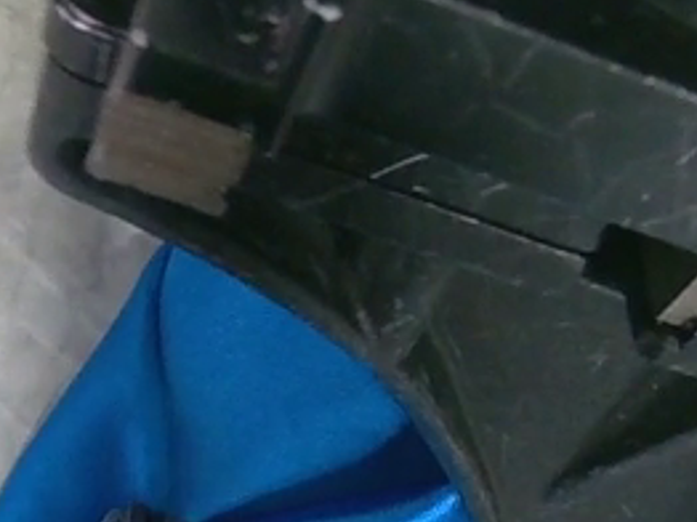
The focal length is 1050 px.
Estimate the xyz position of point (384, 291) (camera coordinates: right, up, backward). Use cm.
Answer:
(0.3, -0.3, -10.5)

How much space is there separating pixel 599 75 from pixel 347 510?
10.2 cm

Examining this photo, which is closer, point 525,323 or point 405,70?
point 405,70

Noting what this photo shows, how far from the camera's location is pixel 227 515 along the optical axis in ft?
0.493

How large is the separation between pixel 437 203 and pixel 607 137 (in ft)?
0.066

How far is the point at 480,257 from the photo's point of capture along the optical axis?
0.300ft

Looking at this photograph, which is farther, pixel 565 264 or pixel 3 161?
pixel 3 161

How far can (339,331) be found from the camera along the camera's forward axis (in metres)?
0.105

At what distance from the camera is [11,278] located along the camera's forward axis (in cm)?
14.5

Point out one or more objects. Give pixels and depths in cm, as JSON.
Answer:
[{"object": "blue napkin", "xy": [278, 462], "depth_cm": 15.1}]

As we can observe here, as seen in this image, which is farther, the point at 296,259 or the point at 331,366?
the point at 331,366

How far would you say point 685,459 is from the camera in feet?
0.427

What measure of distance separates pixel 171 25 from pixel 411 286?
49mm

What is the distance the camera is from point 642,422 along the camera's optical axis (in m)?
0.127

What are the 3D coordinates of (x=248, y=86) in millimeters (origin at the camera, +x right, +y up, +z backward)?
(-6, 10, -62)

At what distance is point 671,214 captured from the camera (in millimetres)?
74

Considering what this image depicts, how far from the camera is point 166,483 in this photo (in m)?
0.143
